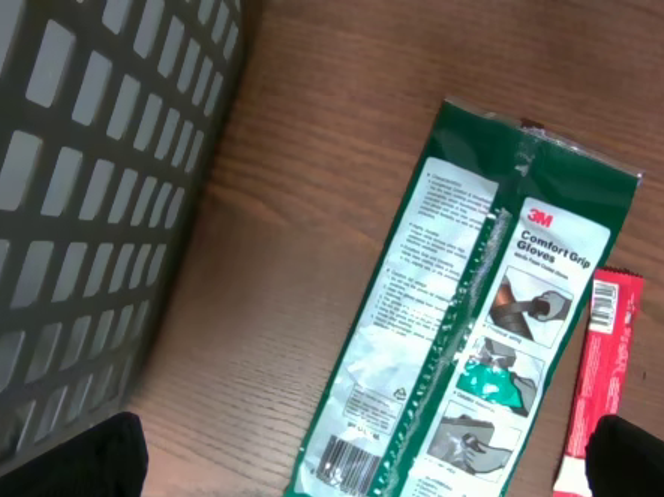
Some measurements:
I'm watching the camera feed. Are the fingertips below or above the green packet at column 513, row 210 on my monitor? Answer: Below.
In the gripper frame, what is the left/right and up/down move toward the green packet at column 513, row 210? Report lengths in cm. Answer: Right by 9.8 centimeters, then down by 3.2 centimeters.
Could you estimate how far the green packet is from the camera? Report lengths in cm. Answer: 31.6 centimeters.
